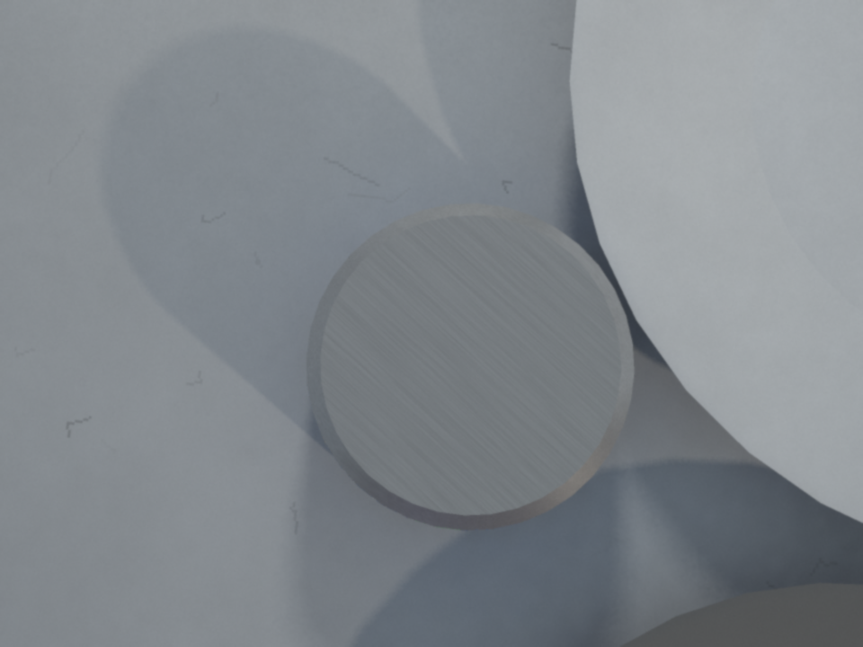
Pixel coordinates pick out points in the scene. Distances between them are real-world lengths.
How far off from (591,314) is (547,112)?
73 millimetres

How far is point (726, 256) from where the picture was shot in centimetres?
33.1

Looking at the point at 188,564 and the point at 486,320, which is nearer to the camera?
the point at 486,320

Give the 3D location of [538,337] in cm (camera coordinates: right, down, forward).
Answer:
(2.8, 0.4, 30.5)

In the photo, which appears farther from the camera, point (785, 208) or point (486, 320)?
point (785, 208)

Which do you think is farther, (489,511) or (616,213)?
(616,213)

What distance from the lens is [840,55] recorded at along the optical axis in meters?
0.345

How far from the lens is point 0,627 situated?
33.0 cm

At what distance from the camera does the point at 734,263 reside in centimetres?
33.2

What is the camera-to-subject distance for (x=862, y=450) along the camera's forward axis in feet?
1.046

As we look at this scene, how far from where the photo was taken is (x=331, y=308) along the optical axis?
1.001 ft

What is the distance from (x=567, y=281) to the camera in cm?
30.6

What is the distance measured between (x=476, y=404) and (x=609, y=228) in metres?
0.061

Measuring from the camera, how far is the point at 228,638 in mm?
330

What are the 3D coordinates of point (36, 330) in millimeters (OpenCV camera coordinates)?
(-113, 2, 339)

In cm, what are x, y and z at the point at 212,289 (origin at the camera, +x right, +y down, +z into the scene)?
(-6.3, -1.0, 34.1)

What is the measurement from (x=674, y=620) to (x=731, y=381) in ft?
0.212

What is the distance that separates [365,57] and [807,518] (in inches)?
7.22

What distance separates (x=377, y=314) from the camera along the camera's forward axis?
0.305 metres

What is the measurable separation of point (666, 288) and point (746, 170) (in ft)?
0.156

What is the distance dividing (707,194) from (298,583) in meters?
0.158
